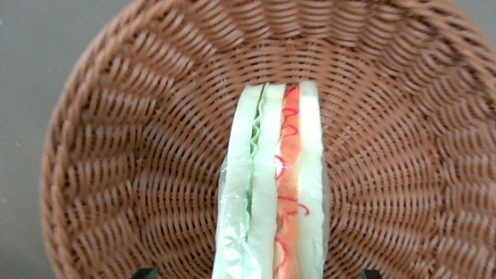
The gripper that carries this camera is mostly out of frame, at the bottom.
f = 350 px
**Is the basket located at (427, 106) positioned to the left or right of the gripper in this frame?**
right

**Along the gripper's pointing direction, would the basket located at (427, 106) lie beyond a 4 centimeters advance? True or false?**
true

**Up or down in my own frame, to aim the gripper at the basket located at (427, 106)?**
up

